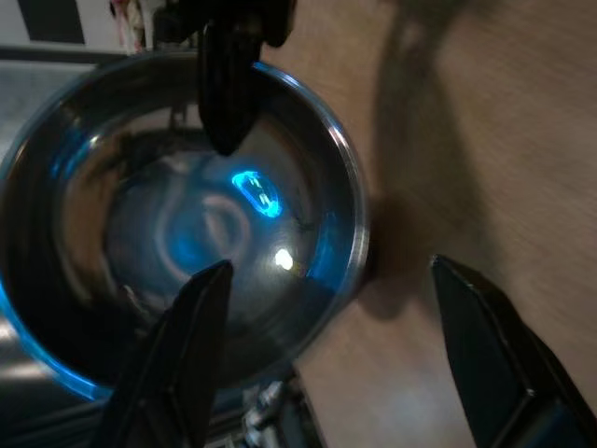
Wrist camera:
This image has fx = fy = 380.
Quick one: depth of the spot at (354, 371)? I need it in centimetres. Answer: I'd say 27.1 centimetres.
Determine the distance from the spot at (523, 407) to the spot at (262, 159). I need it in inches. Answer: My estimate is 6.5 inches.
